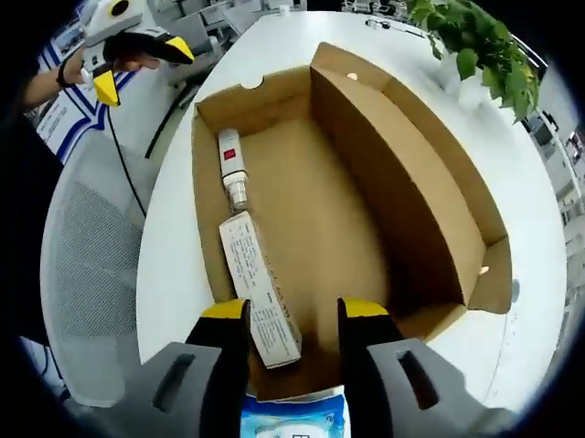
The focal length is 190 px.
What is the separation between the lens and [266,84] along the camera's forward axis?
19.2 centimetres

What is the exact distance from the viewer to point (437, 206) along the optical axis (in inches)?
4.55

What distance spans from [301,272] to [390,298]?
9.8 centimetres

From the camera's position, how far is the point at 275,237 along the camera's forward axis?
0.202 metres

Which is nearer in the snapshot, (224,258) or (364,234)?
(224,258)

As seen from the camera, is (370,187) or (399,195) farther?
(370,187)

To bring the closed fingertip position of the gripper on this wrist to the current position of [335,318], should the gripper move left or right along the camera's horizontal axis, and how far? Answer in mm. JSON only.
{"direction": "right", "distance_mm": 29}

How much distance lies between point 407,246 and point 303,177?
13.9 cm

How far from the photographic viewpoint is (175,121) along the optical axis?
1.486 m

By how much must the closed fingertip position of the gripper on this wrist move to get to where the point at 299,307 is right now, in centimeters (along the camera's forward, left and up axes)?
(4.5, 0.6, -3.4)

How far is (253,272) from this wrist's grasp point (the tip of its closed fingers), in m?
0.042

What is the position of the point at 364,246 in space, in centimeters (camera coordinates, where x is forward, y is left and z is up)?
(18.9, -7.3, -3.3)

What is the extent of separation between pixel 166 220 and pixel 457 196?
0.370m

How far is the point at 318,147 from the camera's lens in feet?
0.786

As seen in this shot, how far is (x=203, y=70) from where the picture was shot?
1264 millimetres

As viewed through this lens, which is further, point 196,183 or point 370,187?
point 370,187

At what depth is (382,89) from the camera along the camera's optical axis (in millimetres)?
247

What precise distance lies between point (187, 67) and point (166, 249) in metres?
1.931

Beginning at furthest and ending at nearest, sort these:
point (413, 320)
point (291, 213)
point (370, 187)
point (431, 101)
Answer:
point (431, 101) > point (291, 213) > point (370, 187) > point (413, 320)

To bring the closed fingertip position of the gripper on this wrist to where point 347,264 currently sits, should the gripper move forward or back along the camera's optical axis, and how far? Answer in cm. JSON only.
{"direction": "forward", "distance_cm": 5.7}

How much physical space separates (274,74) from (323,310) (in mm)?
266

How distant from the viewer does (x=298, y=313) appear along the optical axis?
0.171 m

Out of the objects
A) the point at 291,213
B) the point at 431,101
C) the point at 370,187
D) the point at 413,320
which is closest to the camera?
the point at 413,320

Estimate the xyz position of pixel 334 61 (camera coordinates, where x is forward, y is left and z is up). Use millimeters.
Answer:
(189, -53, 202)

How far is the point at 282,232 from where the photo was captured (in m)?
0.204

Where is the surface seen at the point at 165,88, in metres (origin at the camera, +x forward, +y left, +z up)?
(1.324, 1.318, 1.316)

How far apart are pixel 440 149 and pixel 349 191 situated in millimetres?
151
